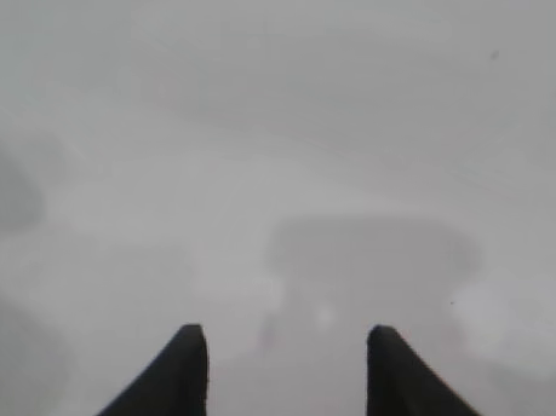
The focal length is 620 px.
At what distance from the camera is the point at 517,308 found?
262 millimetres

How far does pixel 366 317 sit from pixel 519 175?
0.300 ft

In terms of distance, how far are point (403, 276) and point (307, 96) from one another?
96mm

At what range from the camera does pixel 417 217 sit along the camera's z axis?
0.276 meters

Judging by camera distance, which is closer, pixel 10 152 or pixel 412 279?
pixel 412 279

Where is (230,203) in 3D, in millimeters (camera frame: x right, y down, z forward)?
(-22, -2, 291)

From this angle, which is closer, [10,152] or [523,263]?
[523,263]

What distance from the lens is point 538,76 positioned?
0.921ft

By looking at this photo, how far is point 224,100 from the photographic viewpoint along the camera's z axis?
0.301 meters

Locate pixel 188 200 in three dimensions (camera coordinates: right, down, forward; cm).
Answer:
(-4.2, -0.4, 29.4)

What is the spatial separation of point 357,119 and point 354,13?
0.181 feet

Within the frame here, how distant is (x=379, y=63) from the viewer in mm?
294

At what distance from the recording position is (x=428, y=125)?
283 mm

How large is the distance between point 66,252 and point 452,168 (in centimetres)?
18.5

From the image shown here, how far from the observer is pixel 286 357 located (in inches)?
10.76

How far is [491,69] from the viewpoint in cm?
28.5

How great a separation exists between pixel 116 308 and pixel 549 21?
0.788ft

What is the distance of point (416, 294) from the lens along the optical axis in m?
0.269

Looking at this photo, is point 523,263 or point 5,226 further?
point 5,226

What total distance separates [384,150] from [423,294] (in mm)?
67

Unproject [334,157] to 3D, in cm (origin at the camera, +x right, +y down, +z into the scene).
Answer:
(2.6, -2.3, 28.7)
